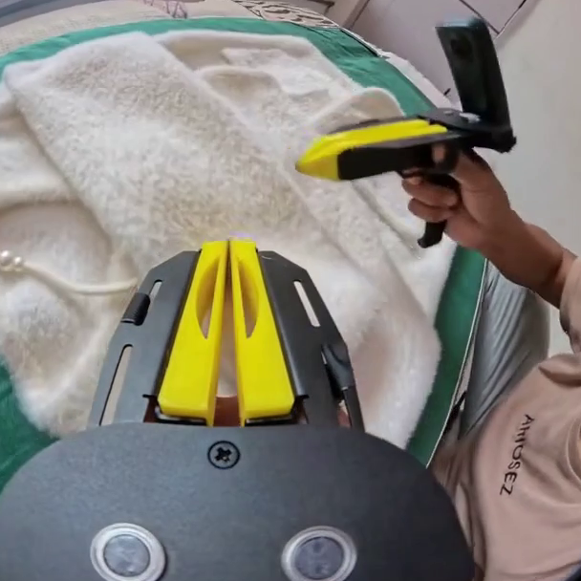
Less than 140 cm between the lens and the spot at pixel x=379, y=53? Yes
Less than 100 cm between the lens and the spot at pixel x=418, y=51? No
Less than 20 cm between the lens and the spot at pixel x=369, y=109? No
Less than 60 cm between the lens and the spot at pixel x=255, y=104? Yes
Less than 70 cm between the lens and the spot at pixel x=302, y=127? Yes
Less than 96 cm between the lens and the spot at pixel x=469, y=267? Yes
